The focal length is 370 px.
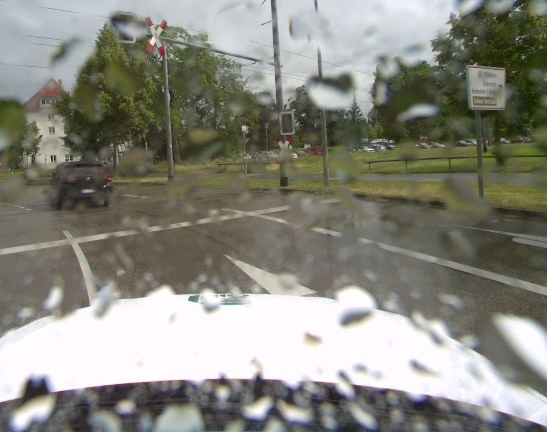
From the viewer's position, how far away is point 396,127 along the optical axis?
82.8 metres

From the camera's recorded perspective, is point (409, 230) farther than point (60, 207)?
No

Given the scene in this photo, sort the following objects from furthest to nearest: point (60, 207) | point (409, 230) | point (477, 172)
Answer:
point (477, 172)
point (60, 207)
point (409, 230)

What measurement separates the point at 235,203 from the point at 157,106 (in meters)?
21.0

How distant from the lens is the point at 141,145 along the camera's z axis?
4009 cm

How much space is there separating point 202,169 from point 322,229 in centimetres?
2734

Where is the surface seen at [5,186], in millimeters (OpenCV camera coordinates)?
(-21483, -2100, 26896)

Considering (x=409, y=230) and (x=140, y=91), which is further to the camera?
(x=140, y=91)

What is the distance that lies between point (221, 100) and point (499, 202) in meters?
34.6

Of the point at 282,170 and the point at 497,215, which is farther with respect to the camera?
the point at 282,170

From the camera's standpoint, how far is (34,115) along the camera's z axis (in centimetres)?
6219

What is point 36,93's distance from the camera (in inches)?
2510

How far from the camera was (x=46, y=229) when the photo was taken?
33.6 ft

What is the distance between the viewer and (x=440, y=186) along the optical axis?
523 inches

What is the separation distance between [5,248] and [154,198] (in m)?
8.02

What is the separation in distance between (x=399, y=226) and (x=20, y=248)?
7091mm

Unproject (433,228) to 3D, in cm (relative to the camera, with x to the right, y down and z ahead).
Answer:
(285, 18, 754)

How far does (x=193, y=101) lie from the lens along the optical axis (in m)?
39.8

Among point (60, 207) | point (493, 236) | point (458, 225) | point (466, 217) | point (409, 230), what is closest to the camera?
point (493, 236)

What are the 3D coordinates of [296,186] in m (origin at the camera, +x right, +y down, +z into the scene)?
(0.82, -1.23, 15.77)

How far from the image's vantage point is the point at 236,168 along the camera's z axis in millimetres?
30467

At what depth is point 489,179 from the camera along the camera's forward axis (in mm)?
15232

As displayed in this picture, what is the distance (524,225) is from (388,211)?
8.15ft
